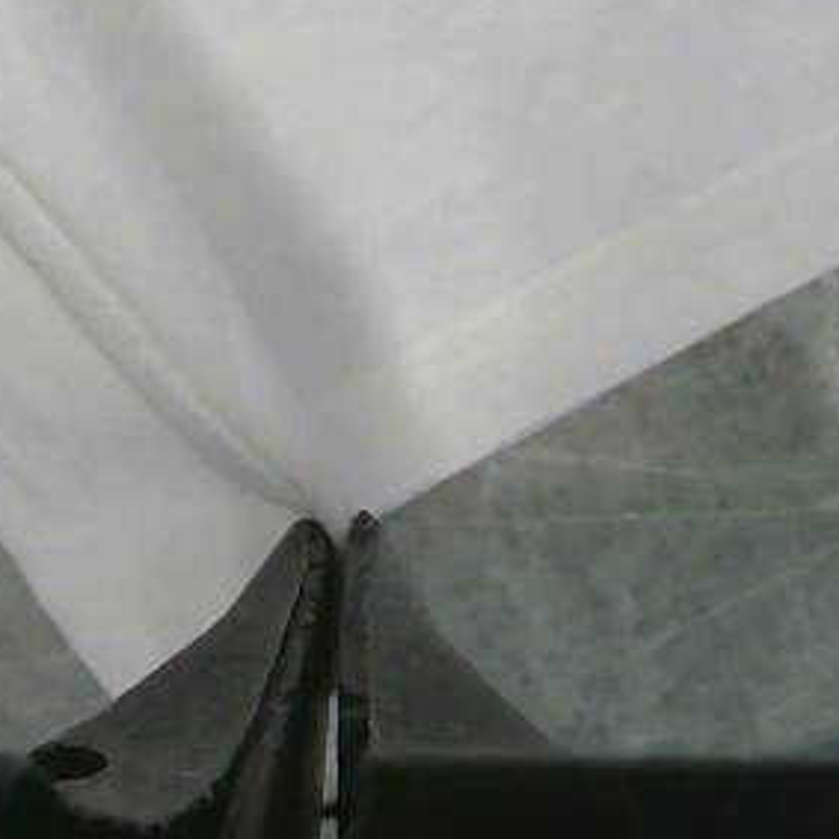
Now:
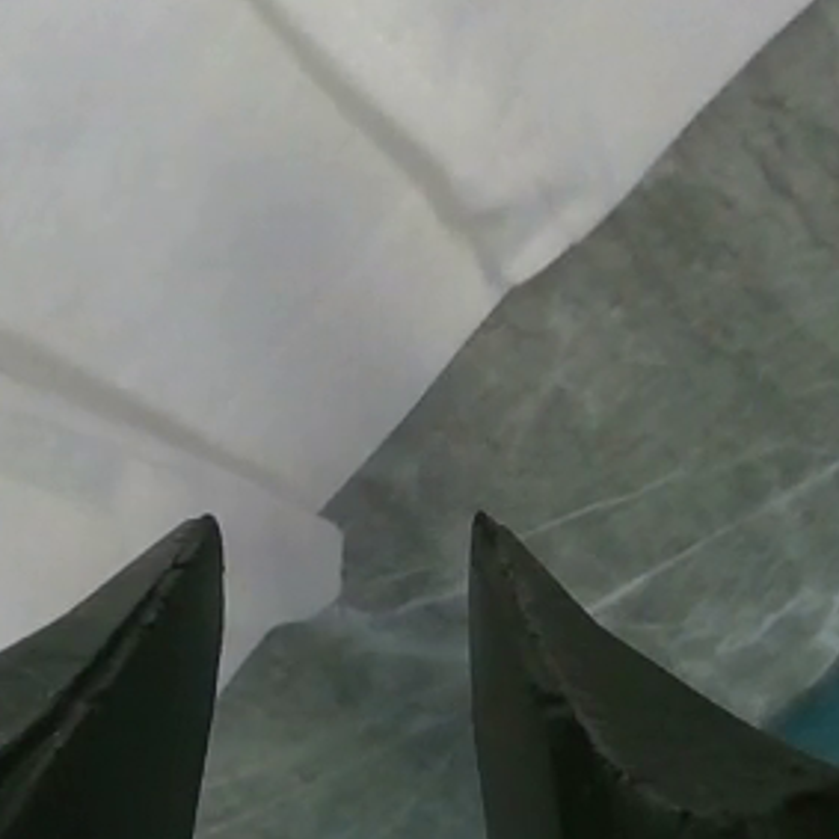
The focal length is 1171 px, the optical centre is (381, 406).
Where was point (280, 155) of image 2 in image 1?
out of view
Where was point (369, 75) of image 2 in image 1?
out of view
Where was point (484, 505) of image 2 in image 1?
out of view
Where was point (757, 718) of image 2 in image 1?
out of view
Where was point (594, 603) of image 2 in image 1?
out of view
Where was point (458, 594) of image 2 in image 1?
out of view
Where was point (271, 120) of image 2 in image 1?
out of view
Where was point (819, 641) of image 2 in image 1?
out of view
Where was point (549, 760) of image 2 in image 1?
on the gripper
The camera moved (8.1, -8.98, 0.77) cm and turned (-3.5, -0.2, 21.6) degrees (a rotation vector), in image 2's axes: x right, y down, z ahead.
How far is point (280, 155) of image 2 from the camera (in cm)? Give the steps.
Match in image 1: out of view, so can't triangulate
Estimated depth ≈ 17.4 cm
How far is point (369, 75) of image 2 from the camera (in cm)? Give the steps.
Match in image 1: out of view, so can't triangulate
Estimated depth ≈ 16.5 cm
